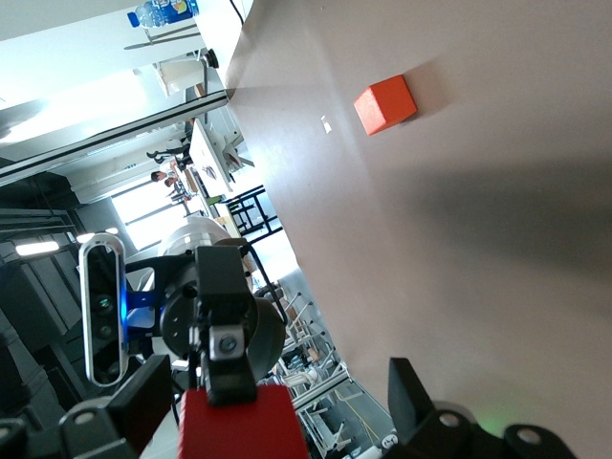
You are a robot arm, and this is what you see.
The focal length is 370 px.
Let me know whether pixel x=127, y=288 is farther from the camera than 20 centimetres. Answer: yes
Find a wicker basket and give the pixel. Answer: not in the image
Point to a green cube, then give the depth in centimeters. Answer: green cube not found
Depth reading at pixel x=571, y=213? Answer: 31.5 centimetres
